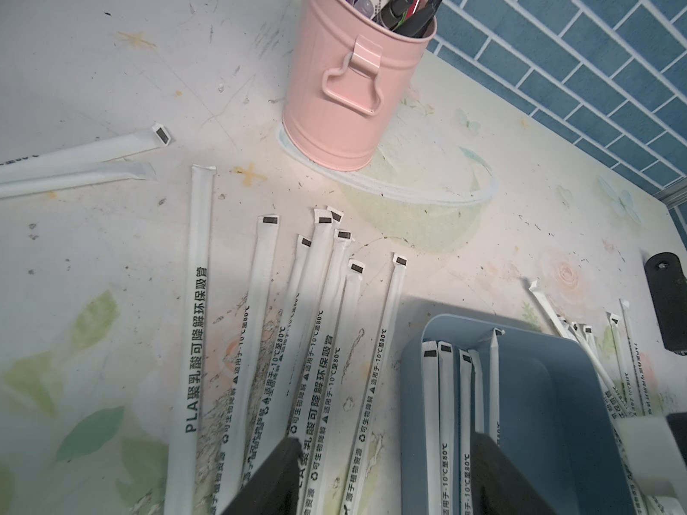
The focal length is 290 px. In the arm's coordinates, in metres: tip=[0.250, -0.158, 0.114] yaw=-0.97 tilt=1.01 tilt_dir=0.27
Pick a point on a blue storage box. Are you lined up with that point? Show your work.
Blue storage box: at (558, 444)
Where the gripper would land, going straight down: (307, 435)
Offset right in the image ≈ 0.227 m
Offset up in the image ≈ -0.010 m
Image right, in the arm's axes = (cos(yaw), sin(yaw)) = (cos(-0.97), sin(-0.97)) = (0.565, -0.825)
Image up, in the arm's axes = (-sin(yaw), cos(yaw)) = (0.825, 0.565)
Move = offset right · image right + offset up · image up = 0.227 · (0.565, -0.825) + (-0.010) · (0.825, 0.565) = (0.120, -0.193) m
Goal = tip + move = (0.250, -0.158) + (0.120, -0.193) = (0.370, -0.351) m
Length of the move = √(0.120² + (-0.193)²) = 0.227 m
Lined up (within 0.02 m)? 0.227 ≥ 0.02, so no
